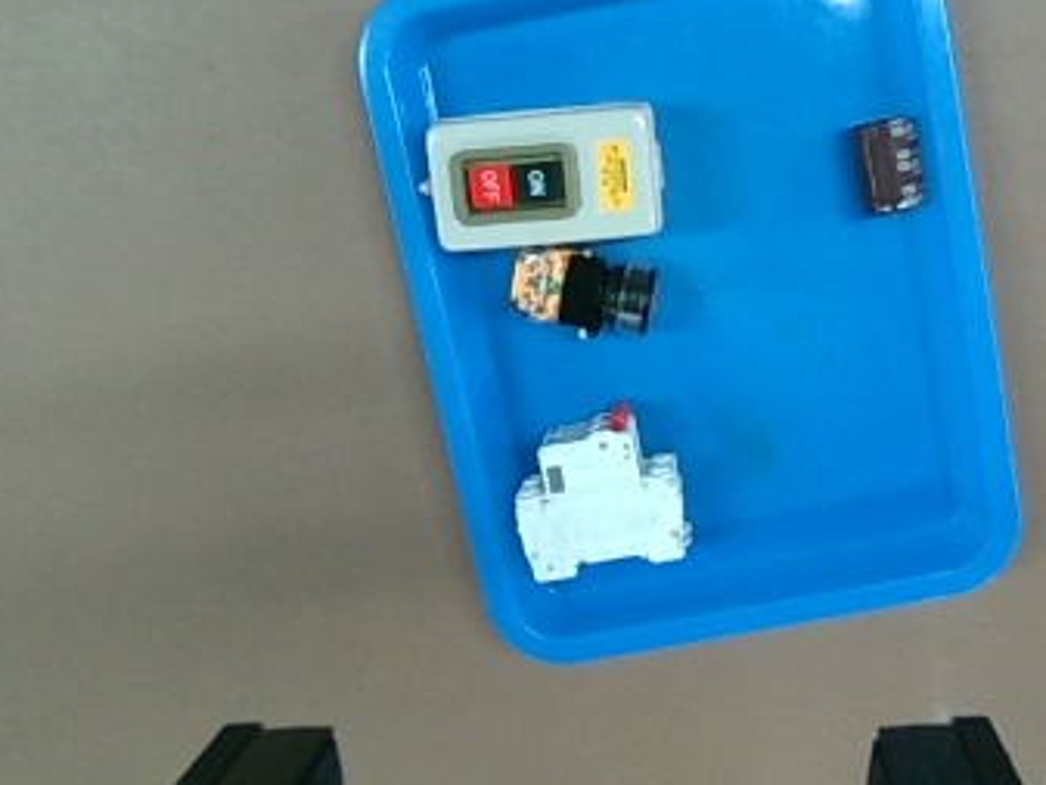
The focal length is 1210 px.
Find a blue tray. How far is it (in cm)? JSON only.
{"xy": [814, 367], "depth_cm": 59.5}
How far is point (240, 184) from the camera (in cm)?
57.7
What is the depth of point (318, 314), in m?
0.590
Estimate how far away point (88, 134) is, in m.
0.573
